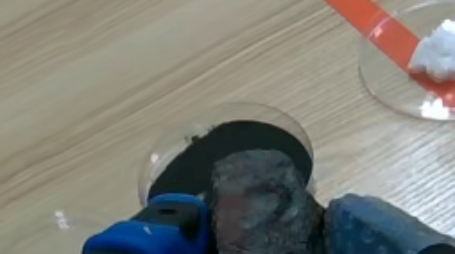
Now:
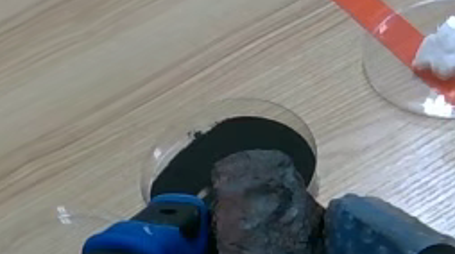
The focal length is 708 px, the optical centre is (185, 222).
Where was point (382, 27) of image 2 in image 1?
[377, 31]
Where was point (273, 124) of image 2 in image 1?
[269, 127]
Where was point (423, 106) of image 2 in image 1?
[420, 109]
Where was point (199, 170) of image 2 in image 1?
[198, 172]
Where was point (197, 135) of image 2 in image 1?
[194, 139]
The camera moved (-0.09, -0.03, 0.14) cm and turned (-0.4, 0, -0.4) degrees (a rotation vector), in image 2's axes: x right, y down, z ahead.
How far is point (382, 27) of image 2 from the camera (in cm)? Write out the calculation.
In image 1: (377, 31)
Lens distortion: small
Without the rotation = (377, 31) rotated by (0.4, 0, 0.4) degrees = (379, 27)
Parallax in x = 379 - 382 = -3 px, too small to triangulate
Depth by eye ~ 39.0 cm
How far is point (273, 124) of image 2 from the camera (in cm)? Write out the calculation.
In image 1: (269, 127)
Lens distortion: small
Without the rotation = (269, 127) rotated by (0.4, 0, 0.4) degrees = (270, 123)
Parallax in x = 270 - 273 = -3 px, too small to triangulate
Depth by eye ~ 36.4 cm
